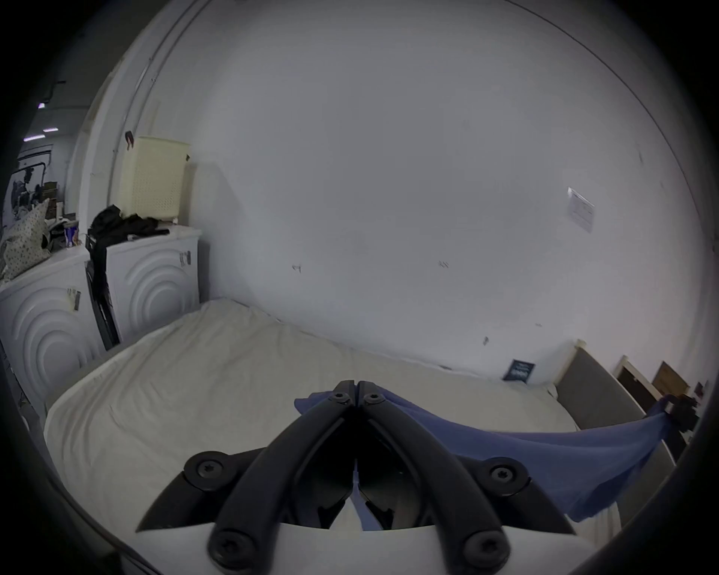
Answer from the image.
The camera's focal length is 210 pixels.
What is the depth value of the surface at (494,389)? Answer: approx. 0.822 m
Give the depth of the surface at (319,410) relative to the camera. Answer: approx. 0.080 m
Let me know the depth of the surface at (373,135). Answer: approx. 0.767 m
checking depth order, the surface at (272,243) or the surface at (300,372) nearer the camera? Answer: the surface at (300,372)
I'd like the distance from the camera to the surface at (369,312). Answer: approx. 0.988 m
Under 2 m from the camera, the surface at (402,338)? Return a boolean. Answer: true
